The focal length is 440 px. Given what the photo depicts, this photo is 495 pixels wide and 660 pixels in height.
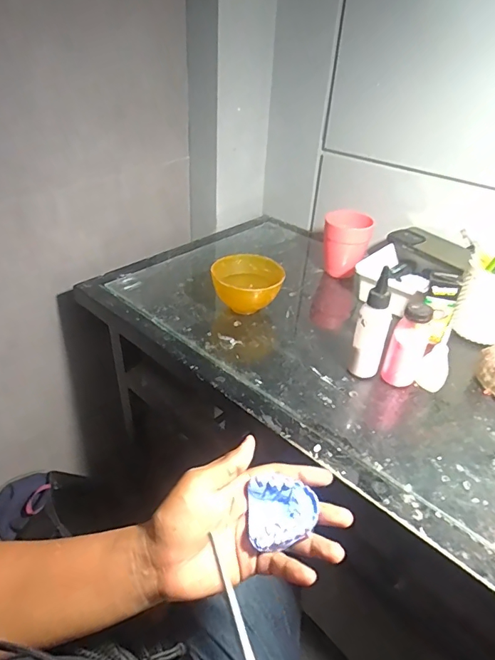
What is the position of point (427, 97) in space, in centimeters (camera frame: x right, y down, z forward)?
(30.3, -39.1, 77.2)

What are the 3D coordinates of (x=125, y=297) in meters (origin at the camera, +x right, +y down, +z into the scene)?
(-0.198, -0.052, 0.708)

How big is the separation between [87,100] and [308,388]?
558 millimetres

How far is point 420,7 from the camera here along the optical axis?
0.738m

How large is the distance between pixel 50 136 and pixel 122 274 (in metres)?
0.233

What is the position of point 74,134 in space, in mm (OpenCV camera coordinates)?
(-276, -310, 701)

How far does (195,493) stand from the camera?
34.4 cm

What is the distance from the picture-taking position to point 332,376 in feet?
1.898

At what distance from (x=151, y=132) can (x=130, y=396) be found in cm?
48.5

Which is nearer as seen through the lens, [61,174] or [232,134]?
[61,174]

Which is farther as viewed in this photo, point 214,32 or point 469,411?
point 214,32

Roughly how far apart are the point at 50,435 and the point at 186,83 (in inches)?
28.58

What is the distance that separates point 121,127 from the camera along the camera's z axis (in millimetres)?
766

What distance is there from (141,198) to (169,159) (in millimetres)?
98

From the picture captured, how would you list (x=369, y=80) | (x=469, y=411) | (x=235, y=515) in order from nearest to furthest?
(x=235, y=515) < (x=469, y=411) < (x=369, y=80)

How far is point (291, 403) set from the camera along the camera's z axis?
0.534 m

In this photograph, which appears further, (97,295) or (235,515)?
(97,295)

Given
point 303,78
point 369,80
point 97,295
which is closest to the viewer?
point 97,295

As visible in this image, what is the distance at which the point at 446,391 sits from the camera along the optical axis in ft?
1.865

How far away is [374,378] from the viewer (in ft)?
1.888

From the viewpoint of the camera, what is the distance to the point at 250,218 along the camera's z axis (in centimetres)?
98.2

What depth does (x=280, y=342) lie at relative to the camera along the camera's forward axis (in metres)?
0.629

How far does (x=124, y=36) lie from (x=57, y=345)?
52.5cm
